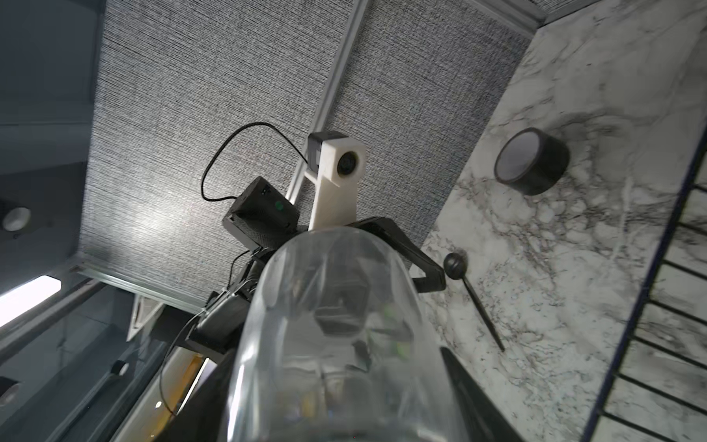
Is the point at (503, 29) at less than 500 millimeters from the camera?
No.
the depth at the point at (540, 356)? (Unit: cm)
Approx. 36.1 centimeters.
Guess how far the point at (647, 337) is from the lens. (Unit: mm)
Approx. 278 millimeters.
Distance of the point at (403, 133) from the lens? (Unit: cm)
Approx. 72.8 centimeters.
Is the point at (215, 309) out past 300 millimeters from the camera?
Yes.
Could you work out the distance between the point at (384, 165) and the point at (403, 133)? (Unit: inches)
Approx. 3.7 inches.
